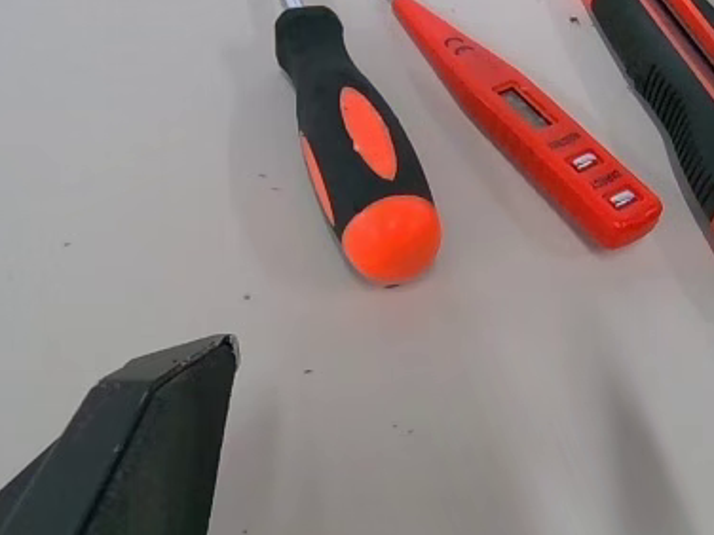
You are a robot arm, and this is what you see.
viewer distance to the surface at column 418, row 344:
16.0 centimeters
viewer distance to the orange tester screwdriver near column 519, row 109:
19.0 centimeters
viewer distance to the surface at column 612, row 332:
16.1 centimeters
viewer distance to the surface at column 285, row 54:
19.9 centimeters
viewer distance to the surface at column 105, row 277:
17.1 centimeters
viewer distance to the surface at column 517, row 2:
22.6 centimeters
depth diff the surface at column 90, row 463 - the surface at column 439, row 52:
-13.9 centimeters
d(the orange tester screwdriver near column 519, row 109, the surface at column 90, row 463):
15.0 centimeters
